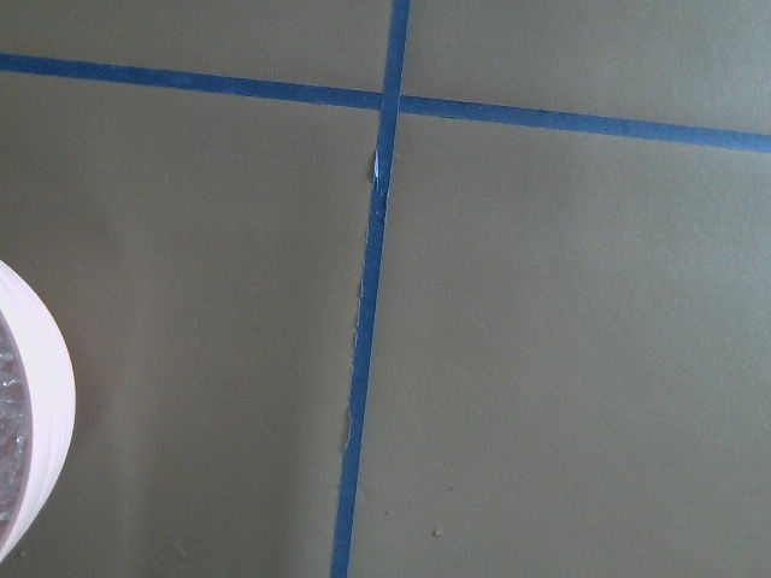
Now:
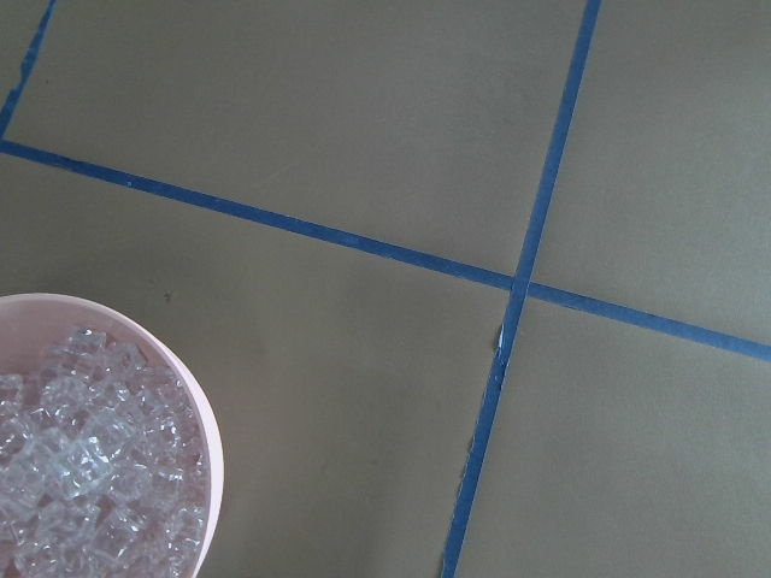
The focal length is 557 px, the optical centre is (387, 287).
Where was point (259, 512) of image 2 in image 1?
[140, 404]
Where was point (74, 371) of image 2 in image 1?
out of view
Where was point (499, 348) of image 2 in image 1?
[376, 178]
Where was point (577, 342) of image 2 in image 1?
[462, 156]
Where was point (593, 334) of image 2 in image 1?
[479, 144]
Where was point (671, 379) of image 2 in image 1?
[570, 180]
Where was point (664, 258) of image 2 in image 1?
[549, 42]
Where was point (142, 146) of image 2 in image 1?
out of view
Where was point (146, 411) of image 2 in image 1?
out of view
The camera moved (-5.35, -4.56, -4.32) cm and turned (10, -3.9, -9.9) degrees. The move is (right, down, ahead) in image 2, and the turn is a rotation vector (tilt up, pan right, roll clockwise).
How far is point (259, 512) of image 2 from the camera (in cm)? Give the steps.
Match in image 1: (140, 404)
Lens distortion: small
With the camera's turn undone = (140, 404) rotated by (-10, 3.9, 9.9) degrees = (149, 462)
Parallax in x = 149 − 259 = -110 px
Pixels from centre = 149 − 387 = -238 px
Depth = (focal length × move right − pixels from centre × move ahead) / parallax = (557 × (-5.35) − (-238) × (-4.32)) / (-110) = (-2979.95 − 1028.16) / (-110) = -4008.11 / (-110) = 36.4 cm
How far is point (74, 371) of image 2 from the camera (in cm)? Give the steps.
Match in image 1: out of view, so can't triangulate
Depth by eye ≈ 33.8 cm
